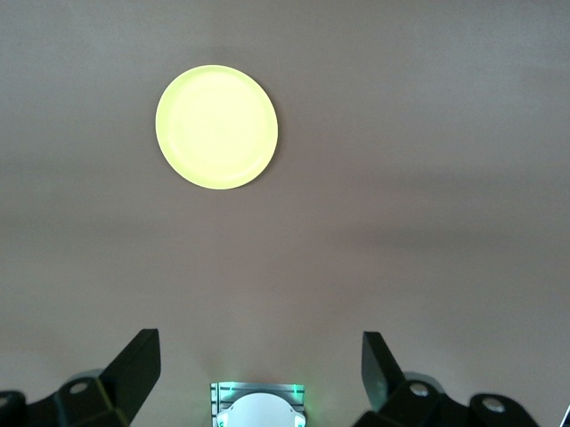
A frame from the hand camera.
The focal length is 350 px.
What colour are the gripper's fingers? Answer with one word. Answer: Black
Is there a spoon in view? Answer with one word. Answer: No
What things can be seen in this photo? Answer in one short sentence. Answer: A round yellow plate on a grey surface, two black gripper fingers and a white rounded device between them.
The yellow plate seen at (217, 126) is how far from the camera? Measure in m. Answer: ~0.537 m
